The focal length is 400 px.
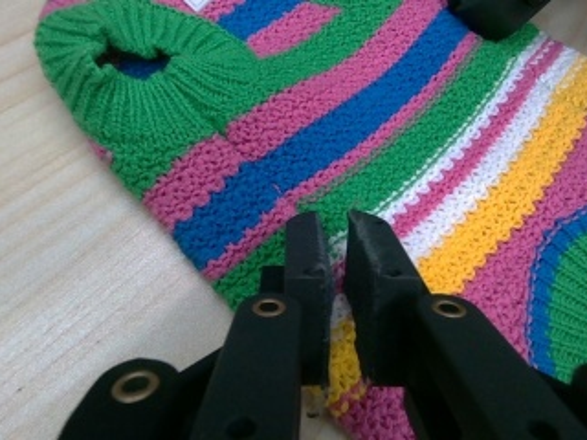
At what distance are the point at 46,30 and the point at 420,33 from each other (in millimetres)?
127

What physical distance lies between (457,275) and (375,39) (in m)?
0.09

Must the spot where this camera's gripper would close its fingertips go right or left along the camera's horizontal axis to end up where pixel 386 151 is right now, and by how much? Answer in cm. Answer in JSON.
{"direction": "right", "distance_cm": 1.9}

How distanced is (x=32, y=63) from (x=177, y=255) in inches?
3.39

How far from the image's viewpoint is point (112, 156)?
11.7 centimetres

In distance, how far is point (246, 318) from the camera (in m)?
0.07

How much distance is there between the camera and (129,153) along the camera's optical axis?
0.12 m

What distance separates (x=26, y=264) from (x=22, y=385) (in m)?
0.03

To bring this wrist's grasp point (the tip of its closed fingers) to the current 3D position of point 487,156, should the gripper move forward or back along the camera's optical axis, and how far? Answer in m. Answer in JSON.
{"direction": "forward", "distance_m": 0.020}

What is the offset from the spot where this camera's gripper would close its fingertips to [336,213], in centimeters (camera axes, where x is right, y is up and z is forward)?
(0.1, 0.9, 0.4)

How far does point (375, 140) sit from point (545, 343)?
76 mm

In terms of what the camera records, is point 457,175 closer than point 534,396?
No

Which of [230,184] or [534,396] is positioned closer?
[534,396]

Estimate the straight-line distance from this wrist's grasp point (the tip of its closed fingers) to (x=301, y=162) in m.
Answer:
0.03

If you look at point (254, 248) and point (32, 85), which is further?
point (32, 85)

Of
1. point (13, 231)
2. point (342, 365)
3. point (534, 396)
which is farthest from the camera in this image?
point (13, 231)

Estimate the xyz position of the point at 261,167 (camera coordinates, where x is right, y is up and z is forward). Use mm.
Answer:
(-10, 16, 119)

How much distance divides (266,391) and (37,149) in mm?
114

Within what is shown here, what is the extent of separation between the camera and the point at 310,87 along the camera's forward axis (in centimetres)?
13.2

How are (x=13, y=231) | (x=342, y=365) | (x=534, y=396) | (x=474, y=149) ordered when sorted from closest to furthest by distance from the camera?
1. (x=534, y=396)
2. (x=342, y=365)
3. (x=13, y=231)
4. (x=474, y=149)

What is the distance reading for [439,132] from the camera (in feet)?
0.44

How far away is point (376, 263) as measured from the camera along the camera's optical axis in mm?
76

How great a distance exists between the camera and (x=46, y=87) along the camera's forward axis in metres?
0.13

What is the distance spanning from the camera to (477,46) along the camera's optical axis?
14.9 centimetres

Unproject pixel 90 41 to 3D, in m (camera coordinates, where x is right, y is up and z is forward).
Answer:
(-0.062, 0.054, 0.121)

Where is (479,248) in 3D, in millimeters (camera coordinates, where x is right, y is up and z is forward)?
(57, -9, 121)

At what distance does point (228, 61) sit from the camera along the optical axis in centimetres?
13.0
